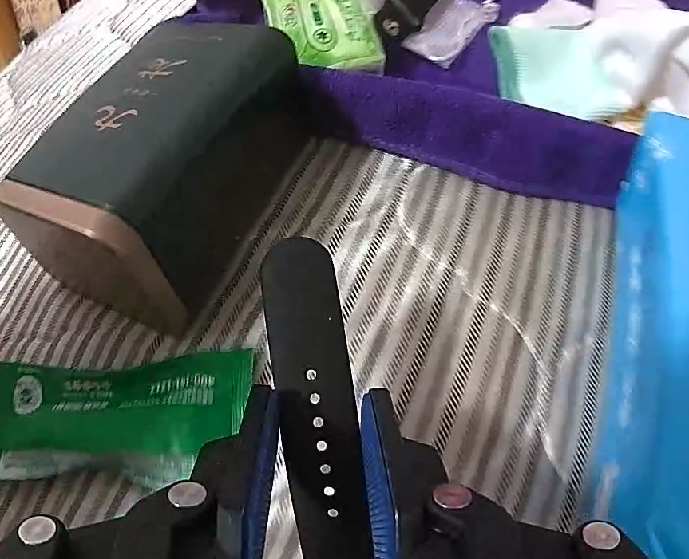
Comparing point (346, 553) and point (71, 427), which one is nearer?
point (346, 553)

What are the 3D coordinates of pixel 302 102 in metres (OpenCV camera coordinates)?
(-0.018, -0.080, 0.212)

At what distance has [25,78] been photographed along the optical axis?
0.329 metres

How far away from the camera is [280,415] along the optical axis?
11.9cm

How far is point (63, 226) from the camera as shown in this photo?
137 millimetres

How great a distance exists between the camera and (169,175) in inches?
5.84

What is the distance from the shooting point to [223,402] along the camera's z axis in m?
0.160

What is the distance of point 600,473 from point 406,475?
0.254 ft

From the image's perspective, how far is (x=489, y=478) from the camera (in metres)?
0.144

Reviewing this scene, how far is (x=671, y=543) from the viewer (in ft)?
0.251

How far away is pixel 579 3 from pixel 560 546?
1.117 ft

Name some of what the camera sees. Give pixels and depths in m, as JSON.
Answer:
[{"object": "grey-striped quilted bedcover", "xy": [469, 246], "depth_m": 0.193}, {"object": "black perforated rubber watch strap", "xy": [310, 340], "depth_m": 0.129}, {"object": "green foil sachet", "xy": [118, 412], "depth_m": 0.162}]

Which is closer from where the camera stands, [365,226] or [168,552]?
[168,552]

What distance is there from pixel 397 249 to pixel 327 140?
0.243ft

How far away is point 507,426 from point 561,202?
0.340 feet

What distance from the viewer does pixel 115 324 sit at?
18.7cm

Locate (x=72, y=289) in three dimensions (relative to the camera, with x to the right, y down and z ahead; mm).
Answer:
(-121, 5, 196)

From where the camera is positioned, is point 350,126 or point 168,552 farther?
point 350,126
